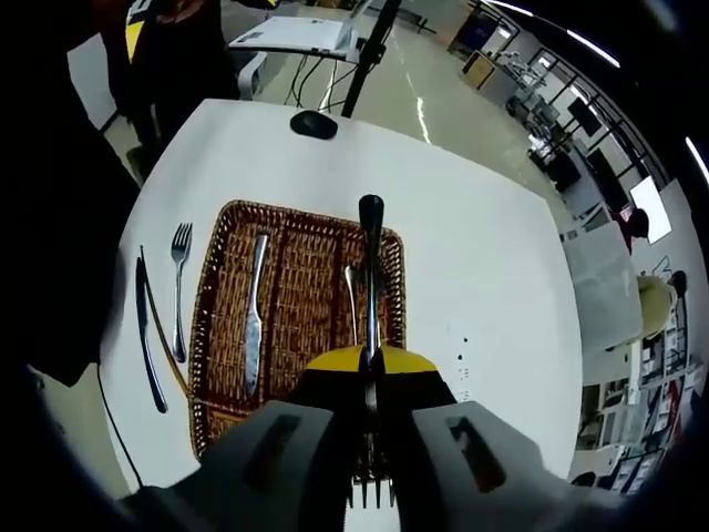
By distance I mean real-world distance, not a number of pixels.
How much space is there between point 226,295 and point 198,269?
0.059m

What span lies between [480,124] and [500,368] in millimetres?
3346

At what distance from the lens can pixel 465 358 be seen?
33.8cm

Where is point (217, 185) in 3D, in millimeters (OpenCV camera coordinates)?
(-247, -100, 321)

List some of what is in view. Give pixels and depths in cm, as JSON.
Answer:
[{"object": "basket", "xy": [217, 331], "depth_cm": 23.7}, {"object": "fork", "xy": [371, 276], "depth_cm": 14.7}]

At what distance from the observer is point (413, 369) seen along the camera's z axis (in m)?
0.090

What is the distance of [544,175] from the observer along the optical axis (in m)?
2.961

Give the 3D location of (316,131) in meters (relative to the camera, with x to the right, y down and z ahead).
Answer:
(-0.102, -0.230, 0.421)

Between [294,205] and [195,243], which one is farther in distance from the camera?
[294,205]

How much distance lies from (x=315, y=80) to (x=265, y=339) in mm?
2507

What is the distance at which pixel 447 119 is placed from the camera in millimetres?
2388

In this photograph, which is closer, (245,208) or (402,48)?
(245,208)

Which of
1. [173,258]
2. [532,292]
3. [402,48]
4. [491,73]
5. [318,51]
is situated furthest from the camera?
[402,48]

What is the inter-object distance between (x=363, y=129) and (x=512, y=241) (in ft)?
1.494

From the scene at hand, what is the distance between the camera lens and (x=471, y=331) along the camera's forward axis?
1.193 ft

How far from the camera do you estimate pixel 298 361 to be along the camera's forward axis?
0.258 m

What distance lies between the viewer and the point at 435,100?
8.408ft

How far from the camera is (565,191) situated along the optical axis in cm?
275.3
